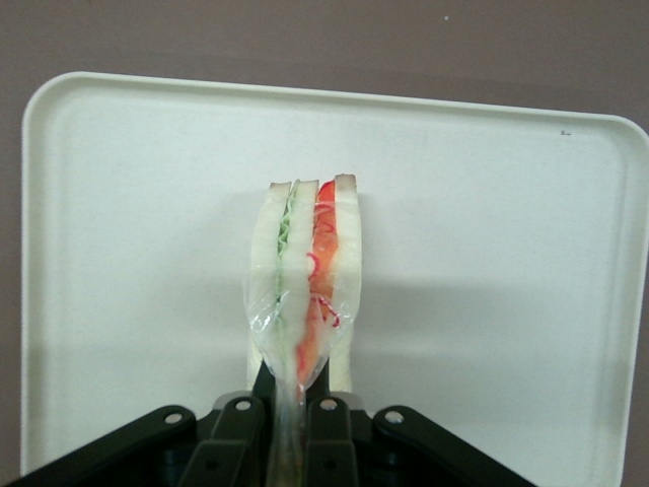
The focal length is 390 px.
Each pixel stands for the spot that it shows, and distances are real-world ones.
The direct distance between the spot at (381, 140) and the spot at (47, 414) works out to 266 mm.
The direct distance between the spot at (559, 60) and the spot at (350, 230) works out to 198 mm.
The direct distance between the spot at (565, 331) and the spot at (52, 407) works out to 331 mm.
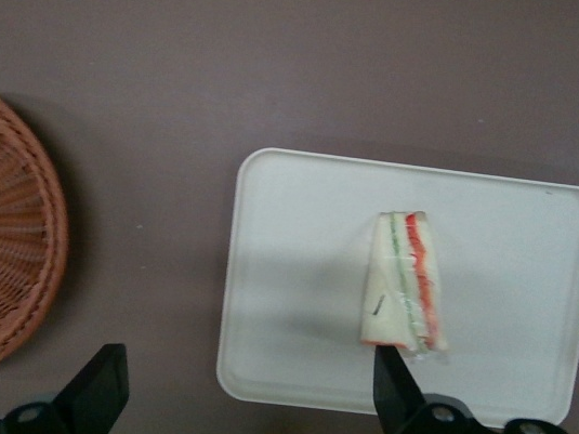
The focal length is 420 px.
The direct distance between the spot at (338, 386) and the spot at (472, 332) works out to 155 mm.
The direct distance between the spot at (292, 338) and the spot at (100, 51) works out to 356 mm.
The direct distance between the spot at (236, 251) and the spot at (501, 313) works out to 289 mm.
